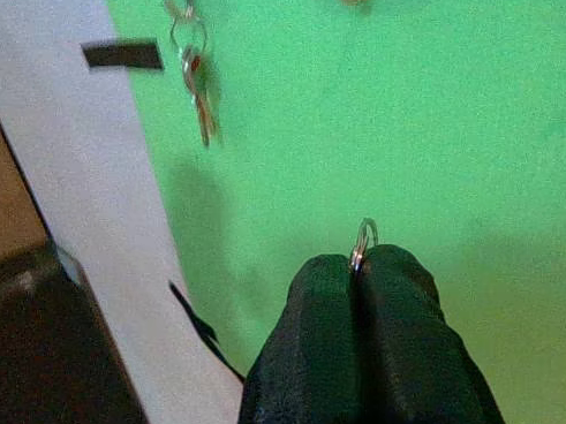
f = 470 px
Operator: please estimate depth for the spot at (183, 48)
Options: 9.7 in | 6.4 in
Robot: 9.7 in
Operator: Which sits in front relative to the camera, the spot at (97, 290) or the spot at (454, 221)?
Options: the spot at (97, 290) | the spot at (454, 221)
Robot: the spot at (454, 221)
Operator: Depth to the spot at (200, 36), please.
Options: 9.3 in | 4.7 in
Robot: 9.3 in
